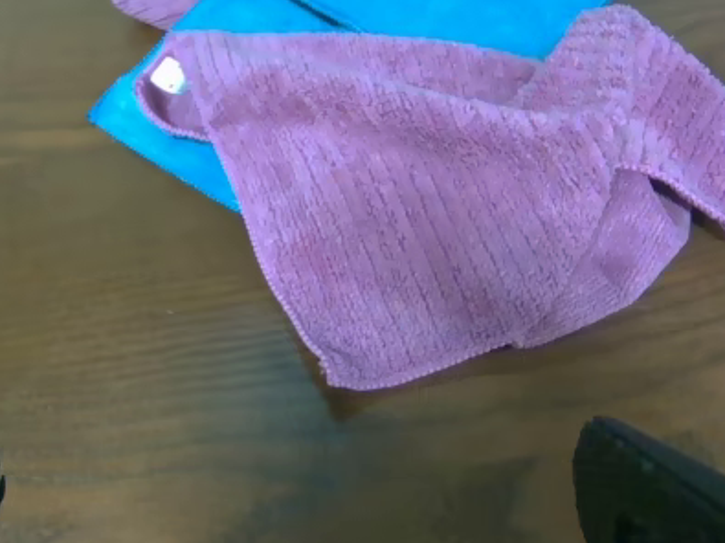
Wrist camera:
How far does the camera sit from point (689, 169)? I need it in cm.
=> 26.6 cm
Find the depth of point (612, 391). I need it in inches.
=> 9.0 in
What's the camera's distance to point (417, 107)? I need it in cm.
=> 23.8 cm
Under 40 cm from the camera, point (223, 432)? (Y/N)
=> Y
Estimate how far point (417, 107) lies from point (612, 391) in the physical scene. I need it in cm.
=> 12.7 cm
